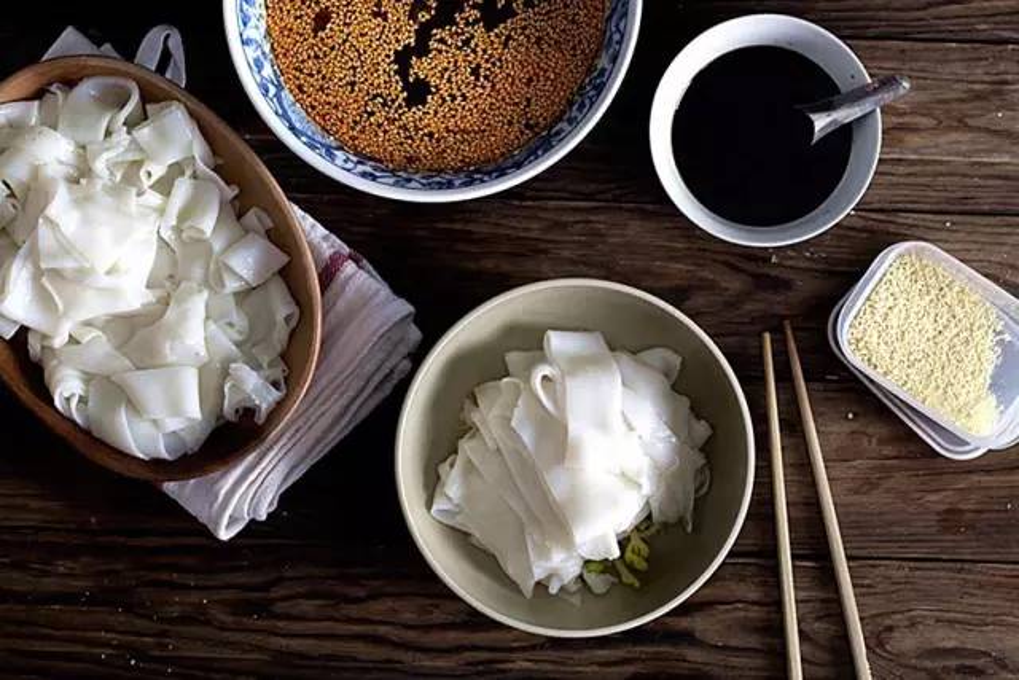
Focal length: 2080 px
1. Grasp planning: width of the gray-green ceramic bowl located at [486, 362]?
164 millimetres
2. Not the length, the width: how wide is the bowl of noodles located at [561, 483]?
164 millimetres
3. How far does the metal spoon located at [854, 104] lie from the point of view of this shot?
934 millimetres
4. depth of the plastic container located at [906, 411]
978 millimetres
